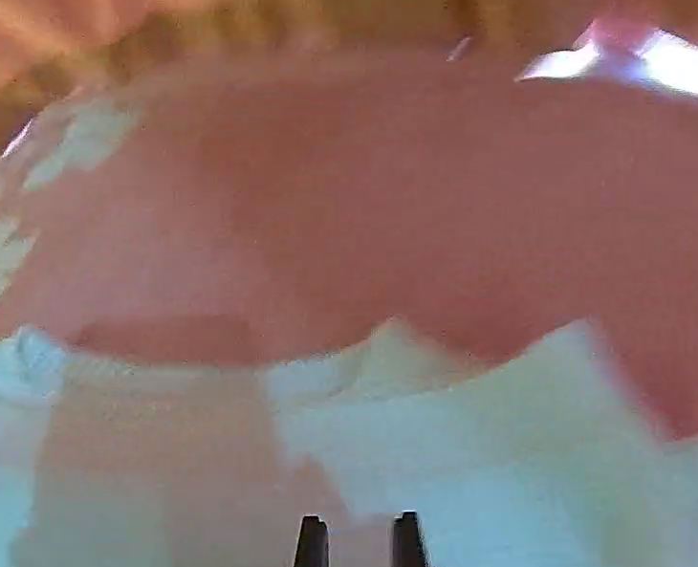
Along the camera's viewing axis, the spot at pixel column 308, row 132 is 14in out.
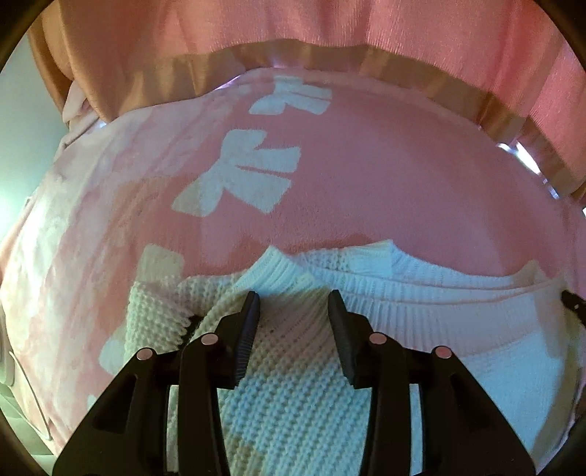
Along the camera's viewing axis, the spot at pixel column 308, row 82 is 10in out.
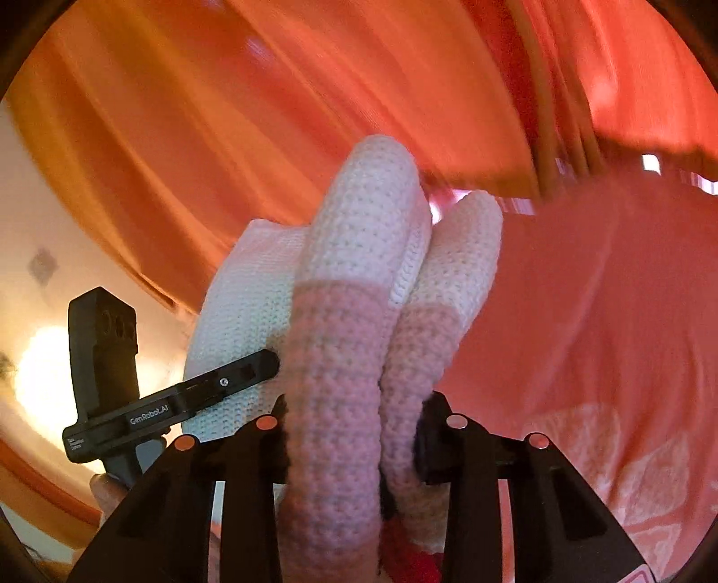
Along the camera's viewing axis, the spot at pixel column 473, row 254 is 4in out.
